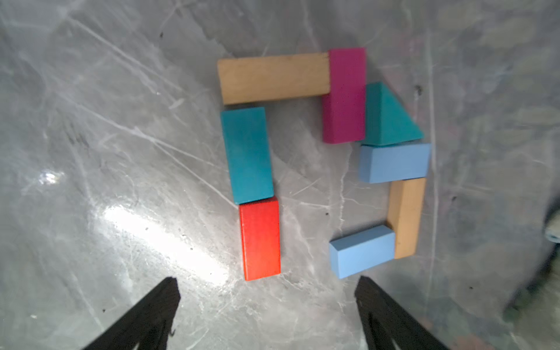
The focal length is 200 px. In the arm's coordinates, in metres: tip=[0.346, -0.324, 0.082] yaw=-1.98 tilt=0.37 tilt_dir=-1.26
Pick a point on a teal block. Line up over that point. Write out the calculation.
Teal block: at (243, 123)
Going straight down, the gripper lands at: (252, 231)
Offset right in the picture ≈ -0.005 m
Offset up in the picture ≈ 0.073 m
Picture right, in the arm's axes = (cos(yaw), sin(yaw)) = (cos(-1.98), sin(-1.98)) = (-0.398, -0.917)
Picture up, in the arm's axes = (-sin(yaw), cos(yaw)) = (0.917, -0.398)
Move = offset right × picture right + offset up × picture up = -0.005 × (-0.398, -0.917) + 0.073 × (0.917, -0.398) = (0.069, -0.024) m
New position = tip + move = (0.346, -0.324) + (0.069, -0.024) = (0.415, -0.348) m
Length of the move = √(0.069² + (-0.024)²) = 0.073 m
Already lined up (within 0.02 m)? 0.073 ≥ 0.02, so no
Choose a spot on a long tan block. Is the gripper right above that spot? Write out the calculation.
Long tan block: at (255, 79)
Going straight down, the gripper lands at: (252, 231)
Offset right in the picture ≈ 0.004 m
Offset up in the picture ≈ 0.099 m
Picture right, in the arm's axes = (cos(yaw), sin(yaw)) = (cos(-1.98), sin(-1.98)) = (-0.398, -0.917)
Picture up, in the arm's axes = (-sin(yaw), cos(yaw)) = (0.917, -0.398)
Move = offset right × picture right + offset up × picture up = 0.004 × (-0.398, -0.917) + 0.099 × (0.917, -0.398) = (0.089, -0.043) m
New position = tip + move = (0.346, -0.324) + (0.089, -0.043) = (0.435, -0.367) m
Length of the move = √(0.089² + (-0.043)²) = 0.099 m
Lined up (within 0.02 m)? 0.099 ≥ 0.02, so no
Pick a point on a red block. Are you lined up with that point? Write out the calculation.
Red block: at (259, 214)
Going straight down, the gripper lands at: (252, 231)
Offset right in the picture ≈ 0.005 m
Offset up in the picture ≈ 0.011 m
Picture right, in the arm's axes = (cos(yaw), sin(yaw)) = (cos(-1.98), sin(-1.98)) = (-0.398, -0.917)
Picture up, in the arm's axes = (-sin(yaw), cos(yaw)) = (0.917, -0.398)
Move = offset right × picture right + offset up × picture up = 0.005 × (-0.398, -0.917) + 0.011 × (0.917, -0.398) = (0.008, -0.009) m
New position = tip + move = (0.346, -0.324) + (0.008, -0.009) = (0.354, -0.333) m
Length of the move = √(0.008² + (-0.009)²) = 0.012 m
Lined up (within 0.02 m)? 0.012 < 0.02, so yes
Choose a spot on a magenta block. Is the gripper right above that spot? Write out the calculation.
Magenta block: at (345, 101)
Going straight down, the gripper lands at: (252, 231)
Offset right in the picture ≈ 0.070 m
Offset up in the picture ≈ 0.088 m
Picture right, in the arm's axes = (cos(yaw), sin(yaw)) = (cos(-1.98), sin(-1.98)) = (-0.398, -0.917)
Picture up, in the arm's axes = (-sin(yaw), cos(yaw)) = (0.917, -0.398)
Move = offset right × picture right + offset up × picture up = 0.070 × (-0.398, -0.917) + 0.088 × (0.917, -0.398) = (0.053, -0.099) m
New position = tip + move = (0.346, -0.324) + (0.053, -0.099) = (0.399, -0.423) m
Length of the move = √(0.053² + (-0.099)²) = 0.112 m
Lined up (within 0.02 m)? 0.112 ≥ 0.02, so no
